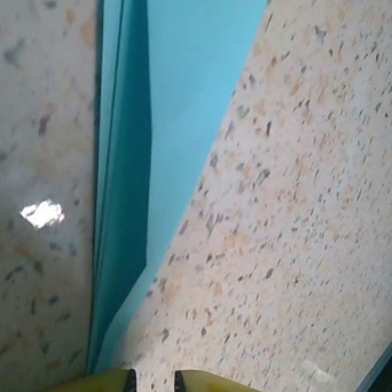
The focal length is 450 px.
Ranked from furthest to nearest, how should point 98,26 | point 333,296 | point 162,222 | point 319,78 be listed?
point 333,296
point 319,78
point 162,222
point 98,26

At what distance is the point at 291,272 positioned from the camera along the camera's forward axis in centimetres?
15.0

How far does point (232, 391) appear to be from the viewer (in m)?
0.077

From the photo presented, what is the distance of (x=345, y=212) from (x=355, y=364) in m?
0.167

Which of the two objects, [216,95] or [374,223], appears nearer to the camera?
[216,95]

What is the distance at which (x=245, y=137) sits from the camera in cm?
10.0

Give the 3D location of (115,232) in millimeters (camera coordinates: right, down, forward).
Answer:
(-14, 6, 75)

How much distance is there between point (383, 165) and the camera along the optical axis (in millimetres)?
189

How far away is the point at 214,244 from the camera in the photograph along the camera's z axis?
104mm

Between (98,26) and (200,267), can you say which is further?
(200,267)

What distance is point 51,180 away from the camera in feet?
0.205

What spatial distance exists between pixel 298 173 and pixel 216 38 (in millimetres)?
57

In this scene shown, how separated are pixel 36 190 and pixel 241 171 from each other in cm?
5.3

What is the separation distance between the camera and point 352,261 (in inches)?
8.03

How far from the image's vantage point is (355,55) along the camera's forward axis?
131 mm

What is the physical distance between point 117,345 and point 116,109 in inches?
1.85

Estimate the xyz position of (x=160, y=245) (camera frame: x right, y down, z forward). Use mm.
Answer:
(-7, 10, 87)

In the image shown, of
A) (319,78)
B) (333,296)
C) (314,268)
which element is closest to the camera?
(319,78)

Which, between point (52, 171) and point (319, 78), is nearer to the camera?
point (52, 171)

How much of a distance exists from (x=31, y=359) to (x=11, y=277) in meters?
0.017

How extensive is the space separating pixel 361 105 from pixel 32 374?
0.409ft

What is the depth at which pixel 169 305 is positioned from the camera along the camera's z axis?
0.098m

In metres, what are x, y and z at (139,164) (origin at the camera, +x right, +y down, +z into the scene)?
(-0.010, -0.005, 0.075)
